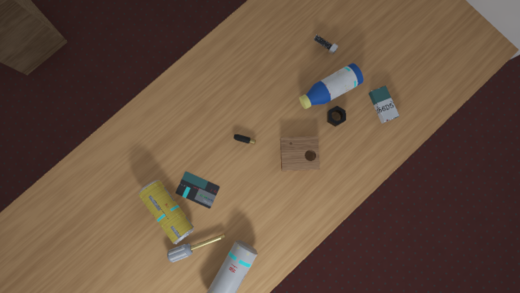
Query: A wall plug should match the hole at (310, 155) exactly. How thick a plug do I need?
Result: 2.5 cm
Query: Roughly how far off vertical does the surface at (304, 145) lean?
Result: 89 deg
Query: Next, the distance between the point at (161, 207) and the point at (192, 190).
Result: 8.1 cm
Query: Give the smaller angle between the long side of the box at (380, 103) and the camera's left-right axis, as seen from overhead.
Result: 69 deg
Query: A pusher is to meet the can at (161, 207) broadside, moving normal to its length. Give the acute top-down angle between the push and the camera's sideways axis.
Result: 37 deg
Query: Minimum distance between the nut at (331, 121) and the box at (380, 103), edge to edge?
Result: 7.1 cm
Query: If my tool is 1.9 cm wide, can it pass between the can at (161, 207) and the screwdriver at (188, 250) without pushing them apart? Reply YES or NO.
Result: NO
